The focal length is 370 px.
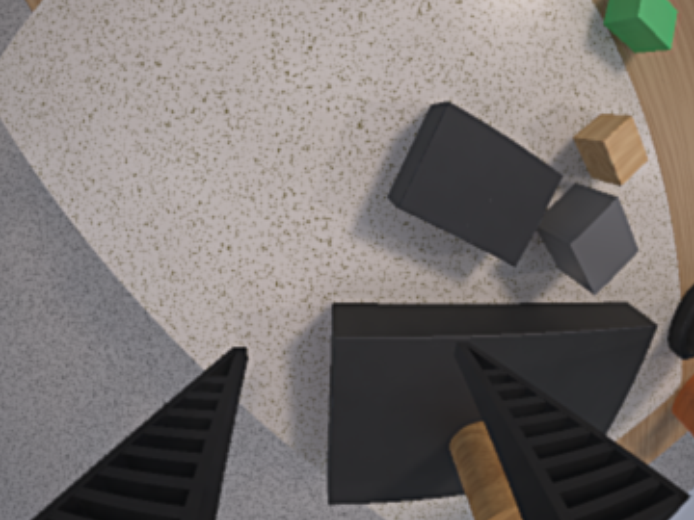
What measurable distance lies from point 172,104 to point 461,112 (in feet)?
0.535

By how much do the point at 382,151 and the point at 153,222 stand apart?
150 mm

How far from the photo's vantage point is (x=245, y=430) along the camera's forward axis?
129.6 cm

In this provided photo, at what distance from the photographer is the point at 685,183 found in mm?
228

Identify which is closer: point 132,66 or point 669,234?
point 132,66

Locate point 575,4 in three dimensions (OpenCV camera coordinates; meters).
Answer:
(0.159, -0.177, 0.180)

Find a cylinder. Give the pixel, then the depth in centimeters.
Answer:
(484, 482), 18.7 centimeters

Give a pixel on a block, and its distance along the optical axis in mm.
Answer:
(588,235), 188 mm

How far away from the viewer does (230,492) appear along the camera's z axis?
1.439 metres

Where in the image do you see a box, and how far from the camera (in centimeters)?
(475, 183), 18.8 centimeters

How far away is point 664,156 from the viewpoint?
22.0cm

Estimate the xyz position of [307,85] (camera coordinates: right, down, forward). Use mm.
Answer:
(-21, -100, 195)

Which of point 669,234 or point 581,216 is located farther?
point 669,234

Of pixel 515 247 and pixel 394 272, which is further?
pixel 394 272

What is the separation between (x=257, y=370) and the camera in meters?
0.257

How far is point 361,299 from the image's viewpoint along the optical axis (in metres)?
0.243

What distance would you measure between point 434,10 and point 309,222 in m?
0.153

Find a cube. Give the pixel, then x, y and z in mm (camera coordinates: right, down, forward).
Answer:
(639,20), at (190, -158, 152)

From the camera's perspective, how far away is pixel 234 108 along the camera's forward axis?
7.73 inches

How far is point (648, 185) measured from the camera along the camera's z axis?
0.745ft

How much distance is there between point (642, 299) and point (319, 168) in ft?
0.996
